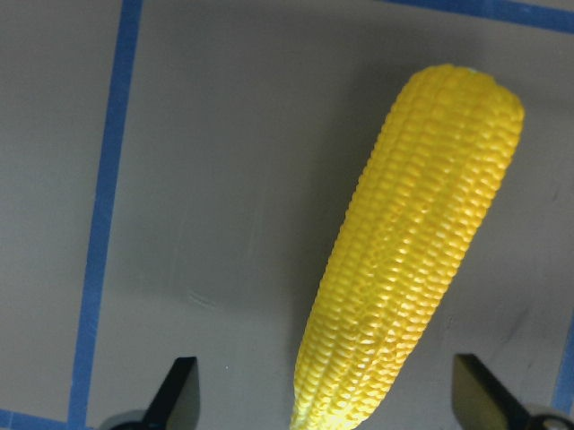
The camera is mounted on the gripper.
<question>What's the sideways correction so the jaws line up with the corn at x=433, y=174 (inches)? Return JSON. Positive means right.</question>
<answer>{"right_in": 1.6}</answer>
